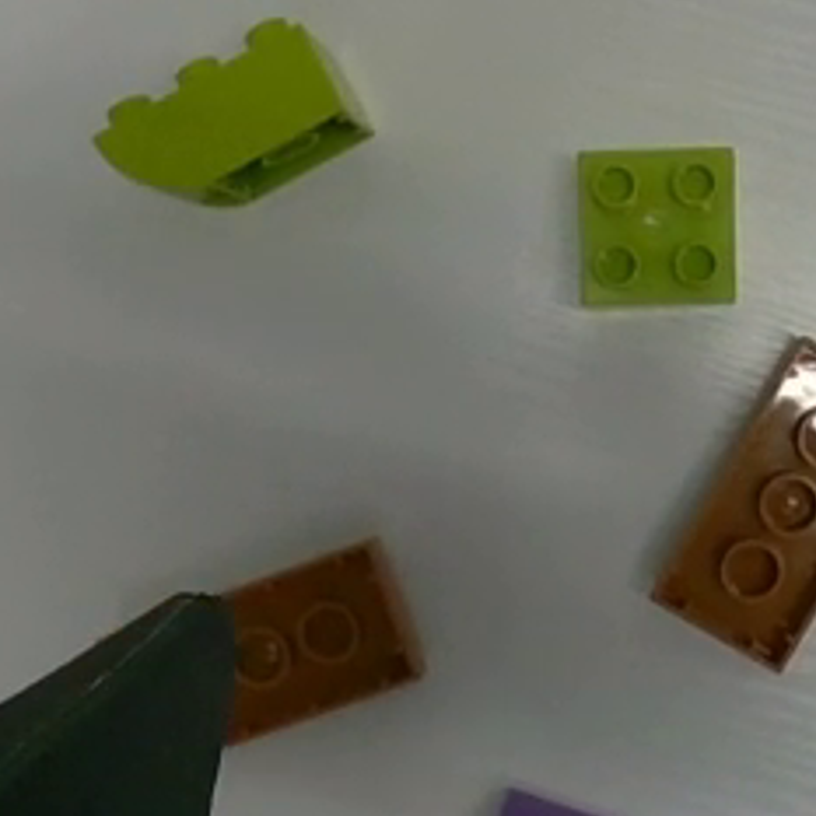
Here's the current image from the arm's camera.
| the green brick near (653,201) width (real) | 3.0 cm |
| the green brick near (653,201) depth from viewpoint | 27.7 cm |
